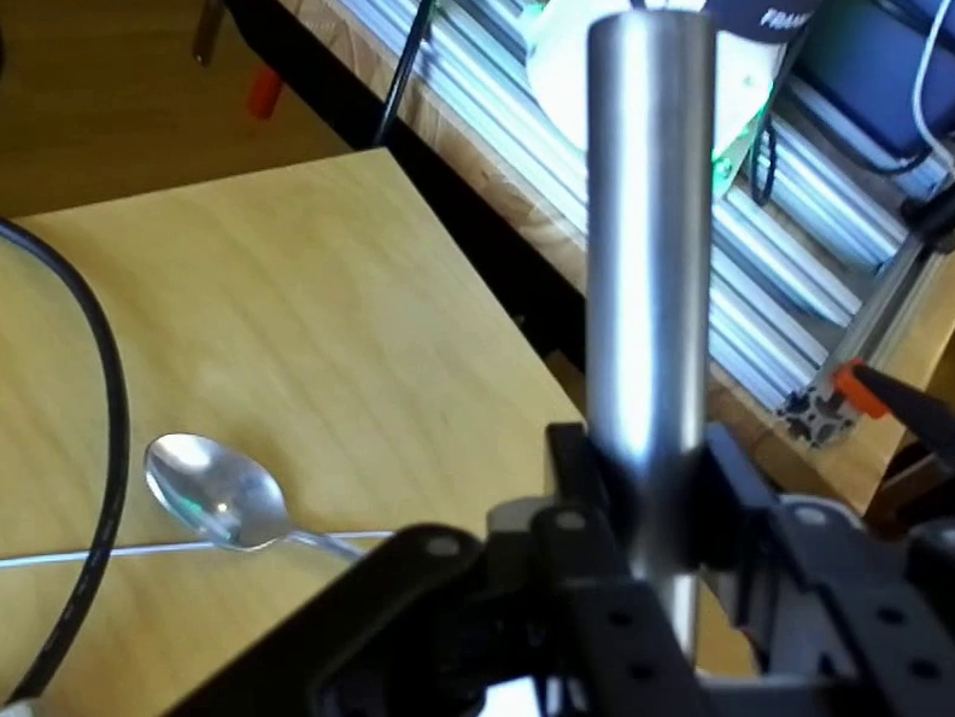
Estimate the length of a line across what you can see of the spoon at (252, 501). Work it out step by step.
Actual span ≈ 3.7 cm
Edge pixels: (223, 548), (271, 474)
Apparent span = √((271 - 223)² + (548 - 474)²) = 88 px
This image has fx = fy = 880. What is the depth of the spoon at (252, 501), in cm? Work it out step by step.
Depth = focal length · actual span / apparent span = 880 · 3.7 / 88 = 37.0 cm
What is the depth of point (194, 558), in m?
0.36
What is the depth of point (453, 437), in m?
0.44
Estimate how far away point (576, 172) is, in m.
0.56
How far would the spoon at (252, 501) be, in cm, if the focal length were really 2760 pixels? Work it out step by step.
Depth = focal length · actual span / apparent span = 2760 · 3.7 / 88 = 116.0 cm
